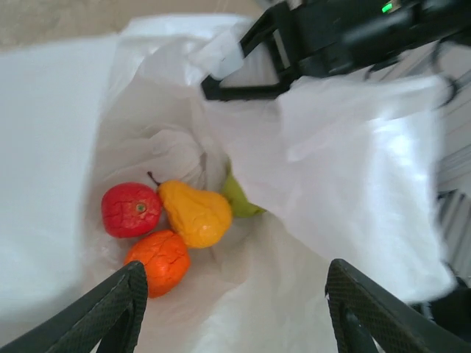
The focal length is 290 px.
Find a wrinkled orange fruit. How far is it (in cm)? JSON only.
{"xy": [158, 261], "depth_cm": 26.2}
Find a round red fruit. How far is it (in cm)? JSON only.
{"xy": [131, 210], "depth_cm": 27.2}
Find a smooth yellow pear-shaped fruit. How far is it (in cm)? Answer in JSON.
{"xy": [195, 214], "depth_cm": 29.7}
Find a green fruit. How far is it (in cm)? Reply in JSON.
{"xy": [236, 199], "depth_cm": 34.6}
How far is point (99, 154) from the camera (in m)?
0.346
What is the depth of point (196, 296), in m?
0.313
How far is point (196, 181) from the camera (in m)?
0.355
